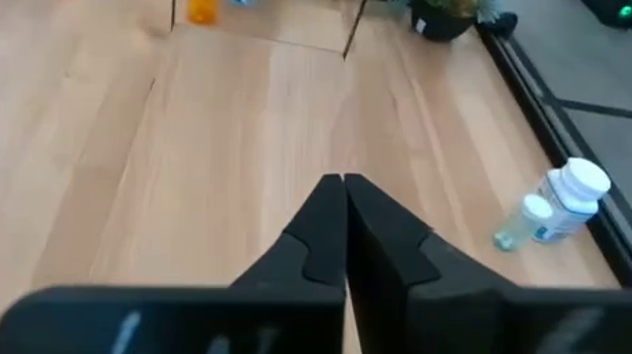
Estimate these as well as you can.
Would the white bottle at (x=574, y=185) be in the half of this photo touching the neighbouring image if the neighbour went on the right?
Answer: yes
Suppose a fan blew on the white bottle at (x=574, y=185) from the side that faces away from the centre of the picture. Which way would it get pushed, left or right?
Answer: left
